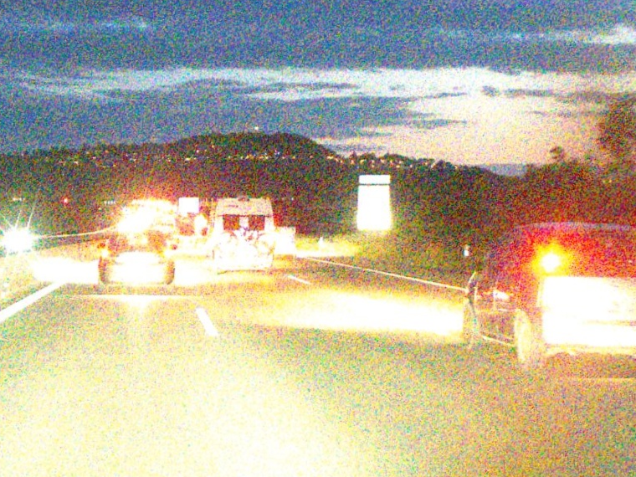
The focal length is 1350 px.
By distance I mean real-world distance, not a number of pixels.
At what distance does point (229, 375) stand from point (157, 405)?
102 inches

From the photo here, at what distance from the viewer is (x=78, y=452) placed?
9234 mm

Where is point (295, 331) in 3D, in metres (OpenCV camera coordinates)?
(-0.35, 1.37, 20.77)

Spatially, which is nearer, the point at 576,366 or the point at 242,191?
the point at 576,366

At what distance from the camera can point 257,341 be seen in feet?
62.5

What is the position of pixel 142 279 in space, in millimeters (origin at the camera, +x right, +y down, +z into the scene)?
(-3817, 862, 29226)

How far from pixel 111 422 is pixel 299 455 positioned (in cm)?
204

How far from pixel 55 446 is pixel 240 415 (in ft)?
7.48

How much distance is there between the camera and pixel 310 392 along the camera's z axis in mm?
13057

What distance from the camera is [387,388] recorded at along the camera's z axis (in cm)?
1358

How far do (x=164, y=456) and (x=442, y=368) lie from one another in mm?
6772

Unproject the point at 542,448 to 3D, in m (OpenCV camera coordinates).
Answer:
(1.59, 1.44, 9.90)

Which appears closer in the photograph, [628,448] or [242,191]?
[628,448]

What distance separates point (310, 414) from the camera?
11.5 meters

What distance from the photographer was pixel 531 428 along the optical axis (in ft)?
35.9

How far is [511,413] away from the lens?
11.8 meters

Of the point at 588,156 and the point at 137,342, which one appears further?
the point at 588,156

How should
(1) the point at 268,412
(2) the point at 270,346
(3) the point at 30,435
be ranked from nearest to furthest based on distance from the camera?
(3) the point at 30,435, (1) the point at 268,412, (2) the point at 270,346

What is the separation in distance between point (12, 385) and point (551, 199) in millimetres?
48040

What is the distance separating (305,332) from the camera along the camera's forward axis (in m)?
20.8

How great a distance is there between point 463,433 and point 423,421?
0.73 meters

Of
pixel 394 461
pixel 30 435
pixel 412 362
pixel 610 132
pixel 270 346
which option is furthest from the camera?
pixel 610 132

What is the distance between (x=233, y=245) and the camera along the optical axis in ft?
141
